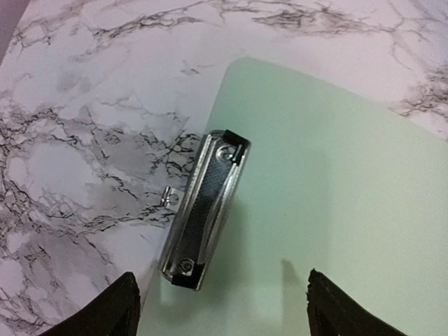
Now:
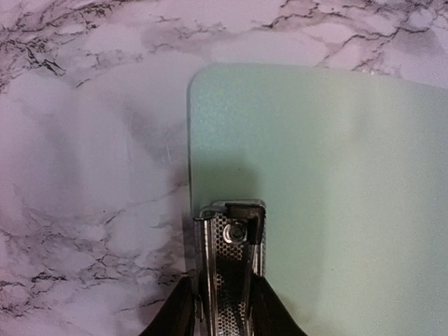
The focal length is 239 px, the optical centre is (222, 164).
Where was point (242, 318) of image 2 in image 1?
moved
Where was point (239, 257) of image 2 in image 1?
moved
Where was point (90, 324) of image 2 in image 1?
out of view
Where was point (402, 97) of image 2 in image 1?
out of view
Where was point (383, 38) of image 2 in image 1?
out of view
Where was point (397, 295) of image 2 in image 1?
out of view
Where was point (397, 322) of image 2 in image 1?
out of view
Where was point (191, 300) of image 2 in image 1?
on the gripper
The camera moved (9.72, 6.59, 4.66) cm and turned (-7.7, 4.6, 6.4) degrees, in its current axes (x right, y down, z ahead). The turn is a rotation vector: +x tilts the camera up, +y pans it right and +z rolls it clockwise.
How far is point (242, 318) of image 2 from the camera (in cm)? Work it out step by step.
In image 1: it moved, so can't triangulate
Depth by eye: about 8.8 cm
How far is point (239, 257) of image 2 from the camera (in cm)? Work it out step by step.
In image 1: it moved, so can't triangulate
Depth by eye: about 8.9 cm
